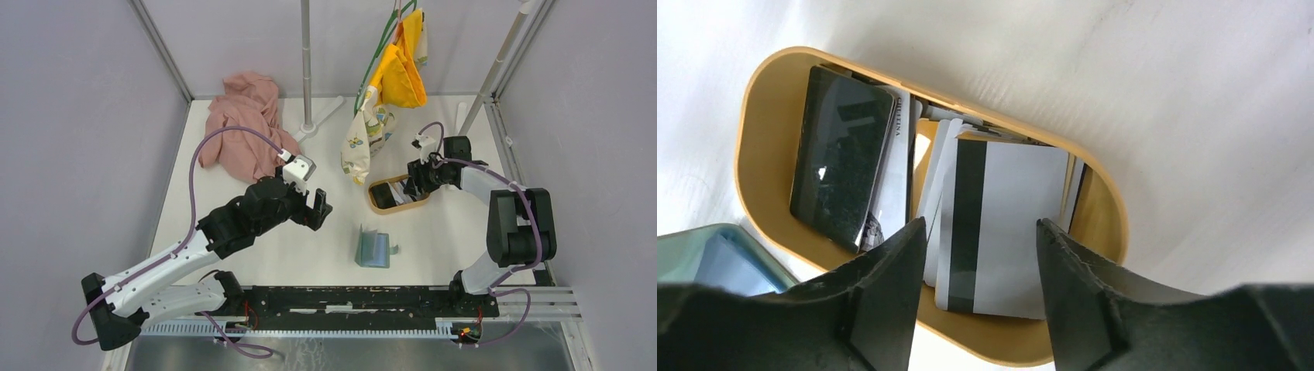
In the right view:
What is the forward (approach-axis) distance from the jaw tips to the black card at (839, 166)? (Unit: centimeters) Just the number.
3.4
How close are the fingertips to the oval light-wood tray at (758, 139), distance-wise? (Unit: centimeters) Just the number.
12.4
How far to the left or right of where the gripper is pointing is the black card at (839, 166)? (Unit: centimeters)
left: 7.1
